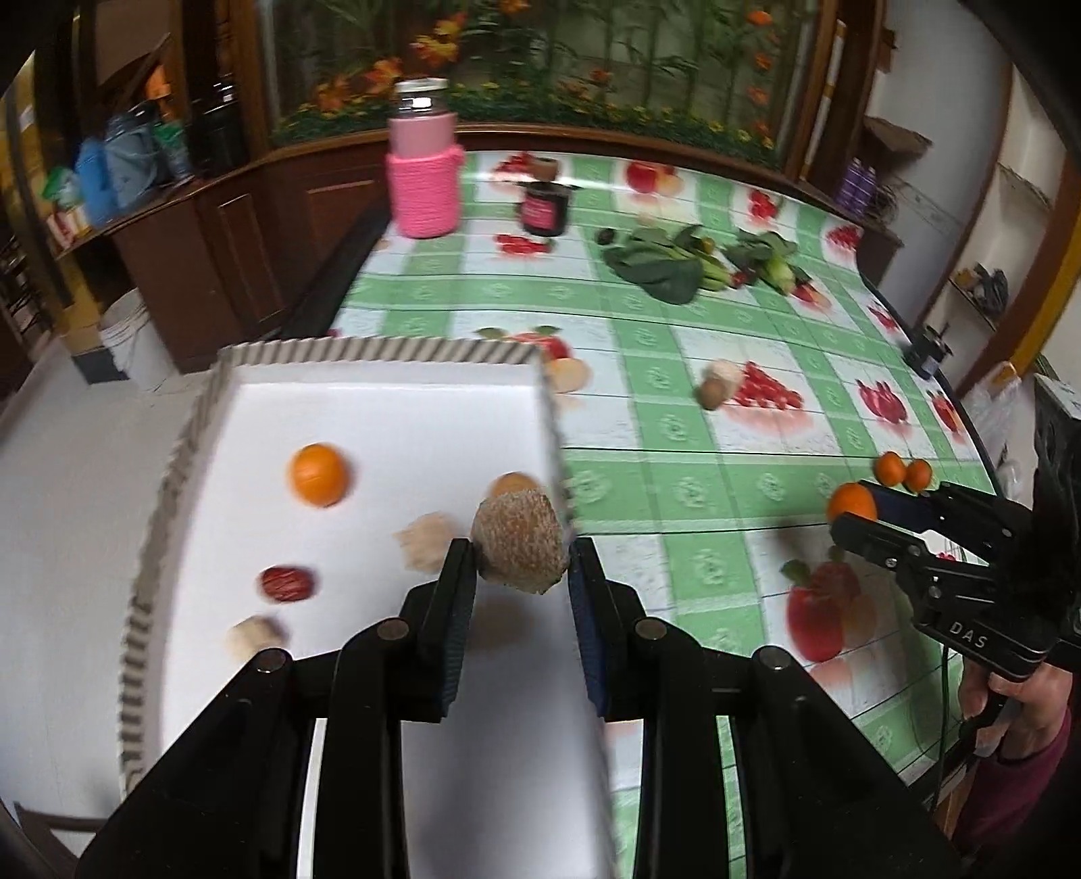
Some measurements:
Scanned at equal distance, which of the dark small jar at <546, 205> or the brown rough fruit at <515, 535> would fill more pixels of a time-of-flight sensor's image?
the dark small jar
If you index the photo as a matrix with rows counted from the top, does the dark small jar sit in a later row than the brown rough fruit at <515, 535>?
no
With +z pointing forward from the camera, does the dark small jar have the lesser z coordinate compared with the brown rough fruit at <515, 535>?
no
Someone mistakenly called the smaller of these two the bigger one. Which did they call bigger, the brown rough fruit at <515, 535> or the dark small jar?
the brown rough fruit
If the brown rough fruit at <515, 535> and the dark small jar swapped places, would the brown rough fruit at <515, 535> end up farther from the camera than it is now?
yes
